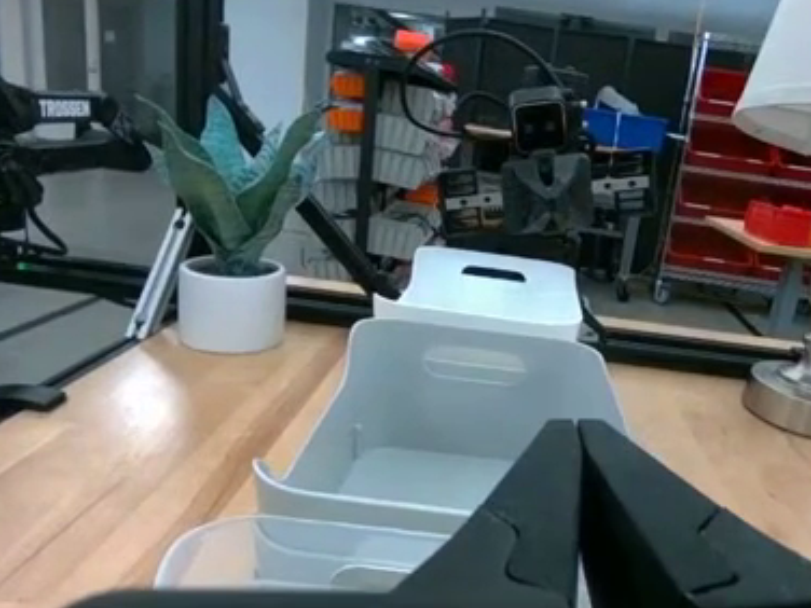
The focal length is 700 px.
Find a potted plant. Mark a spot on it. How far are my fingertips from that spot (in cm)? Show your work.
Where the fingertips would meet: pixel (575, 446), depth ≈ 10.9 cm
Potted plant: pixel (236, 190), depth ≈ 60.0 cm
Forward = object depth − fingertip depth = 60.0 − 10.9 = 49.1 cm
Right of the fingertips ≈ -24.4 cm
Down from the fingertips ≈ -13.5 cm
Total distance = √(forward² + right² + down²) = √(49.1² + (-24.4)² + (-13.5)²) = 56.5 cm
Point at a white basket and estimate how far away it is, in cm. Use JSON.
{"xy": [451, 395], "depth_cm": 40.9}
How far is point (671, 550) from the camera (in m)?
0.065
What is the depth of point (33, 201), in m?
0.764
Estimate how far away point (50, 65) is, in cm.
440.4
